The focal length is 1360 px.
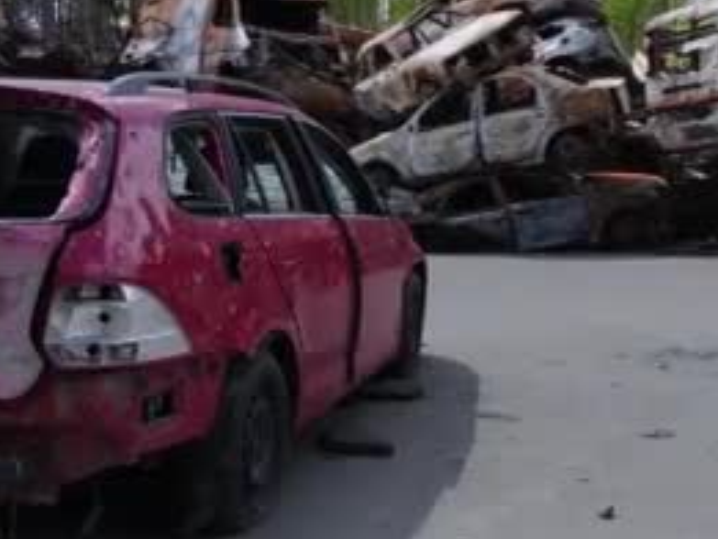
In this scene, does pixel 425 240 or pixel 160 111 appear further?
pixel 425 240

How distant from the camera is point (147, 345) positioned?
4.27 m

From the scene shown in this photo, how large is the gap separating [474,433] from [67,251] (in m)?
3.04

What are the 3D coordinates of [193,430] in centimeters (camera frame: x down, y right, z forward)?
(53, -54, 458)

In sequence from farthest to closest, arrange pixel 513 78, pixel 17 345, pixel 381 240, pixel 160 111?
pixel 513 78, pixel 381 240, pixel 160 111, pixel 17 345

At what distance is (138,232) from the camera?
4.36 meters

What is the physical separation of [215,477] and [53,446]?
752 mm

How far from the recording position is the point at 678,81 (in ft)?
53.2

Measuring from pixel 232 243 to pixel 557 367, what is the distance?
160 inches

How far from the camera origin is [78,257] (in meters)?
4.20

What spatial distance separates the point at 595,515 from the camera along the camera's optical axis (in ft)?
17.2

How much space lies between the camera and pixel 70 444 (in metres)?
4.18

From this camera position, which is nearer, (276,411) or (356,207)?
(276,411)

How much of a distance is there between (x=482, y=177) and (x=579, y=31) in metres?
2.79

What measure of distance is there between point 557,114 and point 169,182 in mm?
12305

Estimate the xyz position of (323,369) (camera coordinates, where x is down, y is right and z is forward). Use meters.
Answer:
(0.43, -0.15, 5.84)

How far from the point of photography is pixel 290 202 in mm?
5873

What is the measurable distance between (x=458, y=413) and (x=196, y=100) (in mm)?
2574

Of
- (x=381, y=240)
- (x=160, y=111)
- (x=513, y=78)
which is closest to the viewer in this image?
(x=160, y=111)

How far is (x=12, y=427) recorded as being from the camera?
4152 mm

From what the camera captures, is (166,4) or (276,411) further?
(166,4)

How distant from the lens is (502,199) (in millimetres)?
16980

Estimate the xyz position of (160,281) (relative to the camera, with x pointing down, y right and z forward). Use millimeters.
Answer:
(37, -616, 4345)
